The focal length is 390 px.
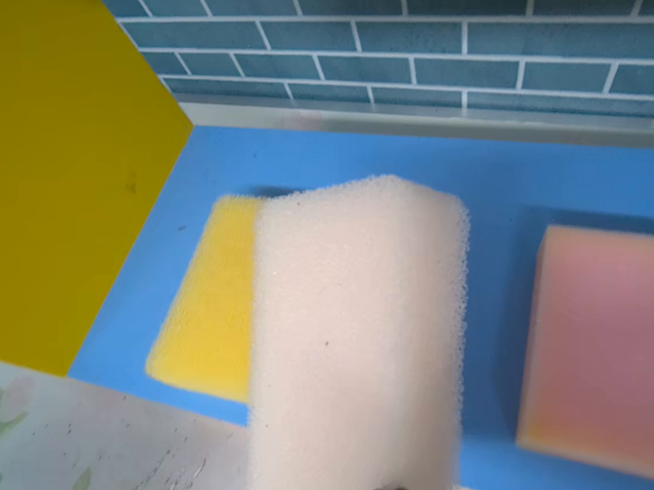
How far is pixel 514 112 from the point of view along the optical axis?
0.473 meters

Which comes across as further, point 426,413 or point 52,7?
point 52,7

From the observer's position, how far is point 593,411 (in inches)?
5.67

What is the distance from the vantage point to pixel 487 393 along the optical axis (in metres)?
0.186

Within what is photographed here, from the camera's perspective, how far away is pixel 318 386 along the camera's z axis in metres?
0.104

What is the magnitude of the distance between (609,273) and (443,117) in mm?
375

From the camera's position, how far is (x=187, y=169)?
0.336 meters

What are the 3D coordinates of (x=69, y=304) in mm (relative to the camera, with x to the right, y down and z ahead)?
(-160, 38, 274)

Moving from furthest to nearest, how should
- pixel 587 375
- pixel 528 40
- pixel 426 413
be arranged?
pixel 528 40
pixel 587 375
pixel 426 413

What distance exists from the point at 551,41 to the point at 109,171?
413mm

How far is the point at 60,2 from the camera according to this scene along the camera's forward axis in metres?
0.260

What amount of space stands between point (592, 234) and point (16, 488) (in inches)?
21.39

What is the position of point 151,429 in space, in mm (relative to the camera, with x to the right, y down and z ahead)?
(-168, 171, 399)

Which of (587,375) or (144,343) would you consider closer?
(587,375)

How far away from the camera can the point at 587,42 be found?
0.379 metres

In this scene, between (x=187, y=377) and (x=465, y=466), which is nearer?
(x=465, y=466)

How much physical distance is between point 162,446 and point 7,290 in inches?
8.36

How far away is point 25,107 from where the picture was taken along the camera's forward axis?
0.247 metres

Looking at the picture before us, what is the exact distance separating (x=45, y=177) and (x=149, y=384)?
0.126 m

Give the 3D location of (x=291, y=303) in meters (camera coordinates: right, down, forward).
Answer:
(-0.010, 0.017, 0.119)

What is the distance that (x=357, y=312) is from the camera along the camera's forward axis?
3.95 inches

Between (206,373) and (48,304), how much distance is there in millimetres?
118

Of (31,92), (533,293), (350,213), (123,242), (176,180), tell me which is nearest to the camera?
(350,213)
